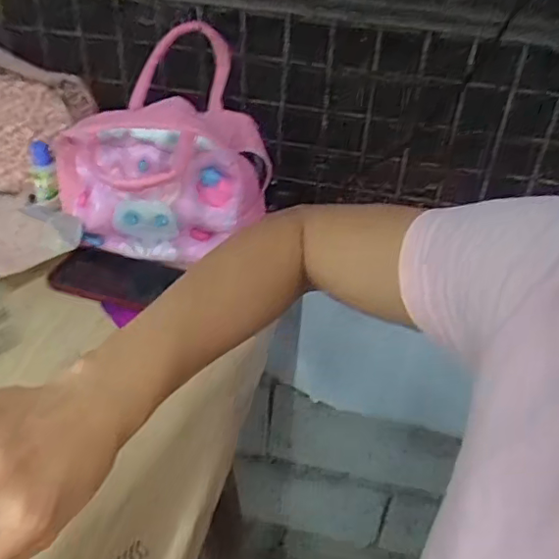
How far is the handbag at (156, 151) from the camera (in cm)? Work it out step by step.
Edge pixels: (82, 242), (255, 122)
True size: about 24.2 cm
Size in pixels = sqrt((255 - 82)^2 + (242 - 122)^2) = 211 px
Focal length: about 580 px
Distance from the camera = focal length * true size / size in pixels = 580 * 24.2 / 211 = 66.5 cm
